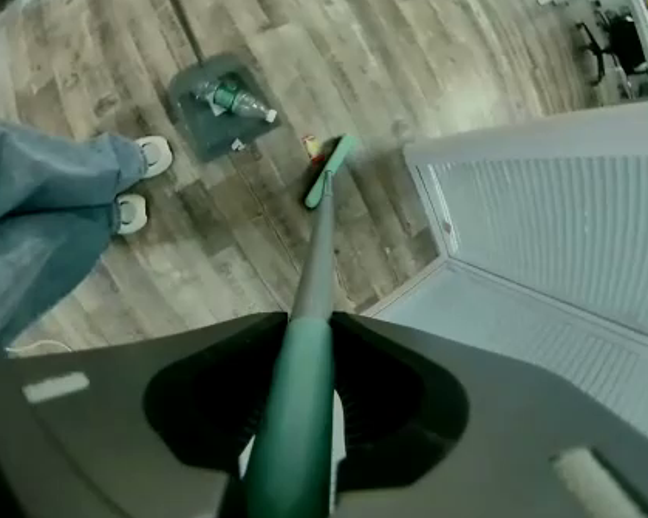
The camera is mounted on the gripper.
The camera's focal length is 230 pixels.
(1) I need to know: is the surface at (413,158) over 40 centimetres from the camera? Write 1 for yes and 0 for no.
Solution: 1
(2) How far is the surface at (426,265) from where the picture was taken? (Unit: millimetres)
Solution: 949 millimetres
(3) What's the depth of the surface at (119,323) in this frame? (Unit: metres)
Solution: 0.675 metres
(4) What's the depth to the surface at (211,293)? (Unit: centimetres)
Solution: 72.8 centimetres
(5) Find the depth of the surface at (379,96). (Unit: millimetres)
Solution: 669 millimetres
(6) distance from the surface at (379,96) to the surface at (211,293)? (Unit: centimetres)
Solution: 87.8 centimetres
